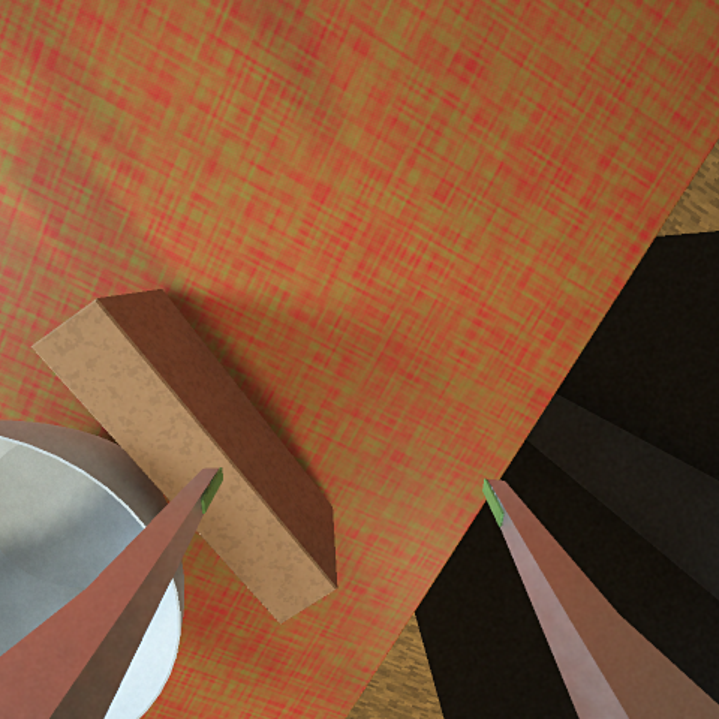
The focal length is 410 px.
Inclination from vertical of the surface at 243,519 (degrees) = 90 deg
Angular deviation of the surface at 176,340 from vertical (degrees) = 0 deg
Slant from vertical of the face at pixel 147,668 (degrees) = 19 deg
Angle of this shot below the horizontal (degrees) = 76 deg
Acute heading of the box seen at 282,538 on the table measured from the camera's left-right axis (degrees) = 56 deg
